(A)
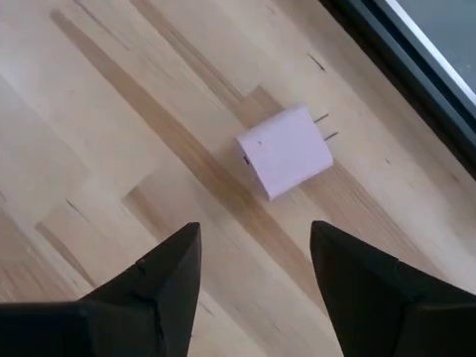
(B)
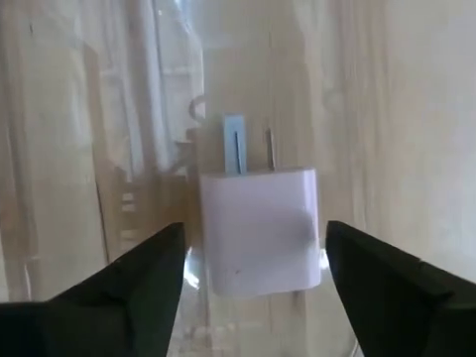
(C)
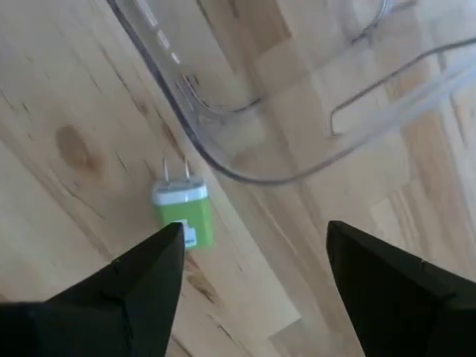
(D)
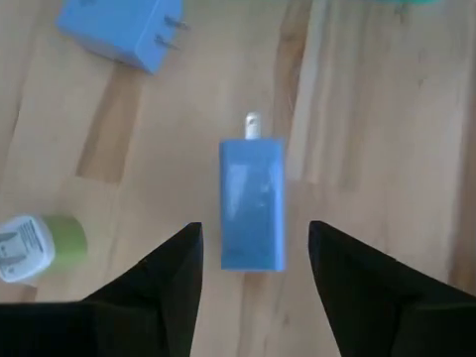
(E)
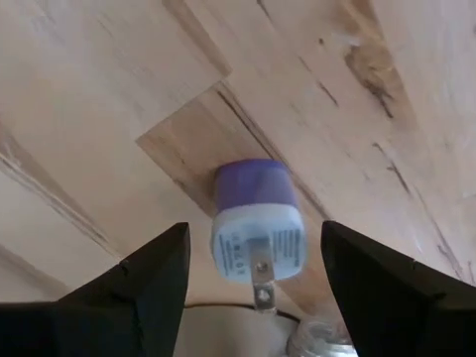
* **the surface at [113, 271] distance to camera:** 6.9 centimetres
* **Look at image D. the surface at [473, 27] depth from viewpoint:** 17.6 centimetres
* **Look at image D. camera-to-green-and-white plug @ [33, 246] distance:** 15.6 centimetres
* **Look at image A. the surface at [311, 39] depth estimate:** 21.8 centimetres
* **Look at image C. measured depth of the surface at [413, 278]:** 6.8 centimetres
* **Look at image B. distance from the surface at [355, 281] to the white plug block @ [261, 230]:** 3.8 centimetres
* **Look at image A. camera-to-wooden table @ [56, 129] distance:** 19.0 centimetres
